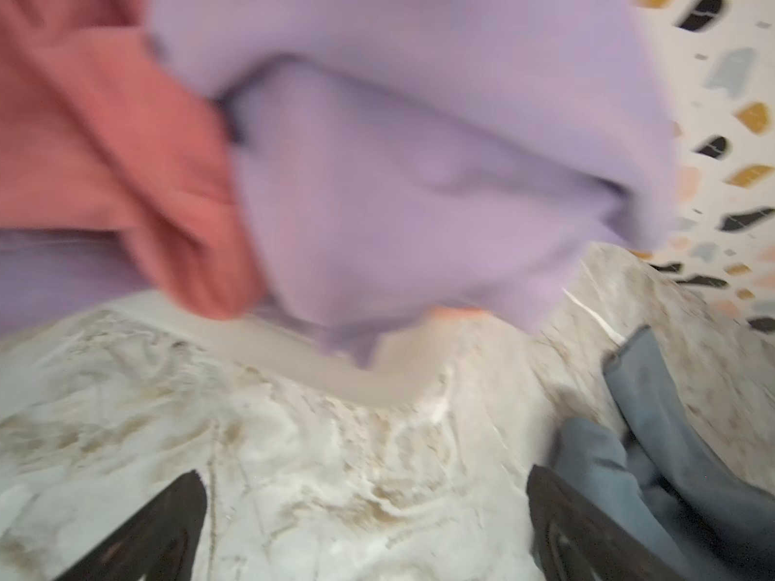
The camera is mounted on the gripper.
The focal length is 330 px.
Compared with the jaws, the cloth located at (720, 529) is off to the right.
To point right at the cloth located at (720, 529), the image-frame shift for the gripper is down.
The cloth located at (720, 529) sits 30.3 centimetres from the camera.
